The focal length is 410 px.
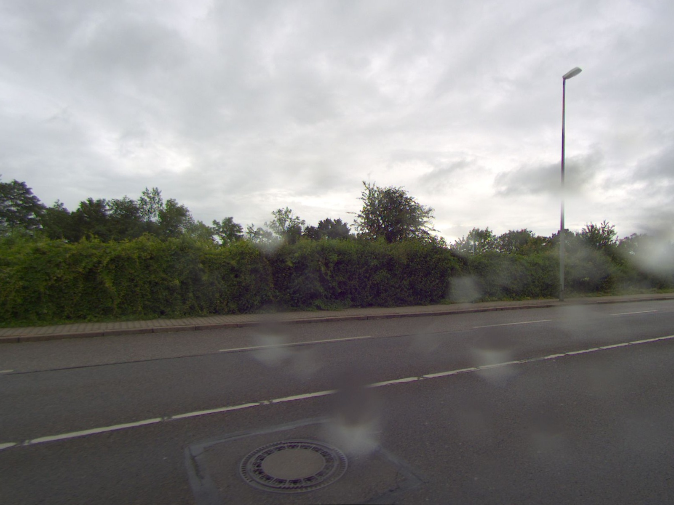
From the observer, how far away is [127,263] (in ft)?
38.0

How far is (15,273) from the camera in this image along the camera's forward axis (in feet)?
33.6

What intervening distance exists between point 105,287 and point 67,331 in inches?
82.0

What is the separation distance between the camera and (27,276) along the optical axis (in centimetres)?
1039

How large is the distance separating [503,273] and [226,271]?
1236 centimetres

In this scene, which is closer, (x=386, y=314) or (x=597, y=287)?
(x=386, y=314)

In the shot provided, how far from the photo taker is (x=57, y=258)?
35.1 feet

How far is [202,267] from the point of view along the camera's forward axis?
12.5 meters

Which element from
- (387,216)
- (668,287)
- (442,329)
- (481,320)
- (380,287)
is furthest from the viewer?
(668,287)

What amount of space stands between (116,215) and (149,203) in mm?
5478

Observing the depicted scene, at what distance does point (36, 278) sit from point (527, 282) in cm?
1862

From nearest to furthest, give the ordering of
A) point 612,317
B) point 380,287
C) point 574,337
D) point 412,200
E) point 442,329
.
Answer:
point 574,337 < point 442,329 < point 612,317 < point 380,287 < point 412,200

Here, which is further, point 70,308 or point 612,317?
point 612,317

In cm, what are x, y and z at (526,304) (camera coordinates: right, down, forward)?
(749, 196, 1601)

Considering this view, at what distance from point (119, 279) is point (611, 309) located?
51.5 feet

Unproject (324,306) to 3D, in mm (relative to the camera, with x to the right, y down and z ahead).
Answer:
(-406, 1690, 13584)

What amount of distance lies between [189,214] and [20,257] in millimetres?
65981

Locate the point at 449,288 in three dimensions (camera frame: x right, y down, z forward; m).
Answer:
(4.72, 1.45, 17.12)

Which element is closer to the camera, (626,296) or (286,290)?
(286,290)

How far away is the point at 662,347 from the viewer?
7.07 m

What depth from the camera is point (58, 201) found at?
68.0m

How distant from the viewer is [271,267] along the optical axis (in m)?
13.4

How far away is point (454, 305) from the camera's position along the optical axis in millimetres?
14733
